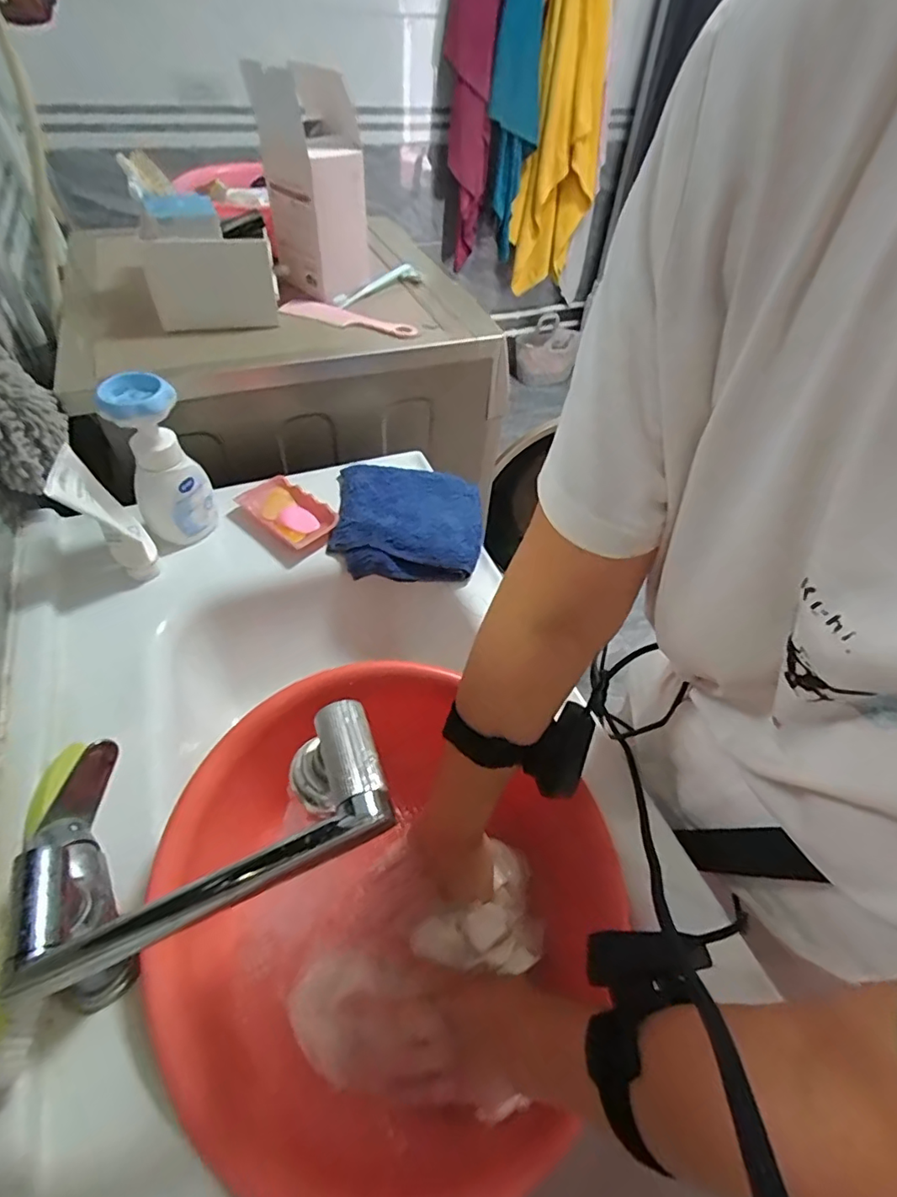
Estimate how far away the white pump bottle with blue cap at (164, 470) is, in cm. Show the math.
Edges: (124, 372), (194, 544)
Physical size ~ 20.2 cm
Size in pixels = sqrt((194 - 124)**2 + (544 - 372)**2) = 186 px
Focal length ~ 540 px
Distance from the camera = focal length * physical size / size in pixels = 540 * 20.2 / 186 = 58.6 cm
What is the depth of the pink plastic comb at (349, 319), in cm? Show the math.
Edges: (283, 304), (417, 336)
Physical size ~ 20.5 cm
Size in pixels = sqrt((417 - 283)**2 + (336 - 304)**2) = 138 px
Distance from the camera = focal length * physical size / size in pixels = 540 * 20.5 / 138 = 80.2 cm
